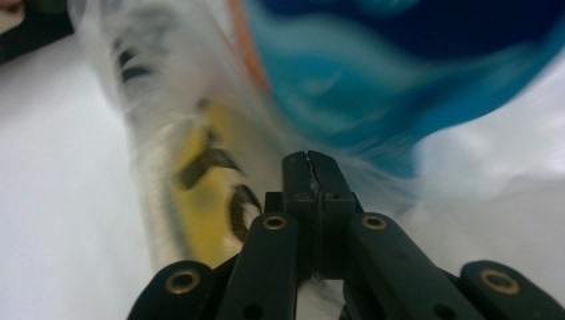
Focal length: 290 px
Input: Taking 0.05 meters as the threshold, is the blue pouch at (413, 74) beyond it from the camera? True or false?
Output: true
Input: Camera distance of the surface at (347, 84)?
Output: roughly 0.083 meters
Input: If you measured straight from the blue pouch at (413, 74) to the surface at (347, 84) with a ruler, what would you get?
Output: roughly 0.018 meters
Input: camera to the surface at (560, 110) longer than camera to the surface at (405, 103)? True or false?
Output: true
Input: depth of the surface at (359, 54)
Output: roughly 0.072 meters
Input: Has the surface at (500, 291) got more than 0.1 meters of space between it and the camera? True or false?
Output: false
